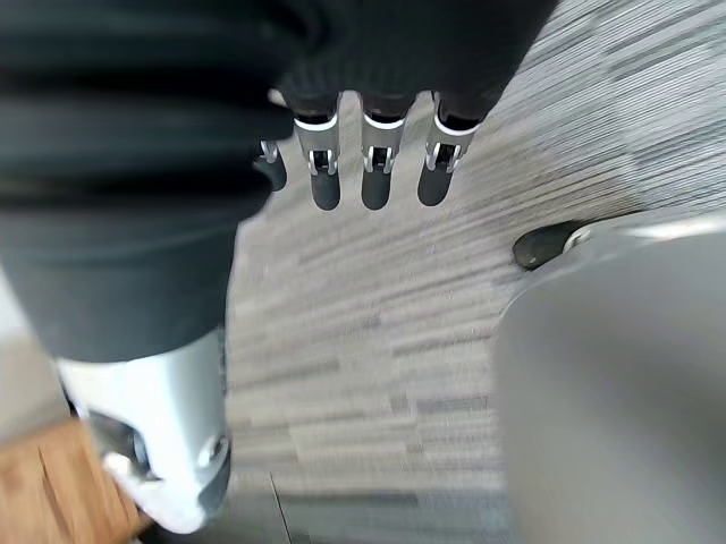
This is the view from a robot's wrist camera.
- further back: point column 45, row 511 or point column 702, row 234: point column 45, row 511
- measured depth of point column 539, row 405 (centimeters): 21
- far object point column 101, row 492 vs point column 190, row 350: point column 101, row 492
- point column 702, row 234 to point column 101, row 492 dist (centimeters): 125
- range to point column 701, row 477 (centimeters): 13
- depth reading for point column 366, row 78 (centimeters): 6
